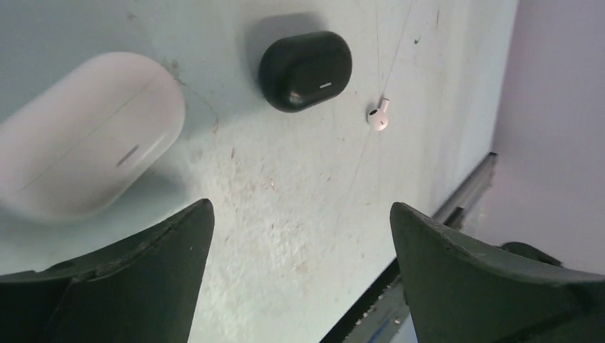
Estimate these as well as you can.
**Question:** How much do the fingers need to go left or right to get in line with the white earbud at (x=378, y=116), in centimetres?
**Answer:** Roughly 6.4 cm to the right for the white earbud at (x=378, y=116).

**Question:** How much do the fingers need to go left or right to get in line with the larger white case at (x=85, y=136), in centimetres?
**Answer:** Roughly 6.8 cm to the left for the larger white case at (x=85, y=136).

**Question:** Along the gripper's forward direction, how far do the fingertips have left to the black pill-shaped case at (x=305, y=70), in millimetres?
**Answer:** 63 mm more.

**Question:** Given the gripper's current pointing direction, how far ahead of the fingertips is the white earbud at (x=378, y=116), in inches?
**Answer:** Roughly 4.6 in.

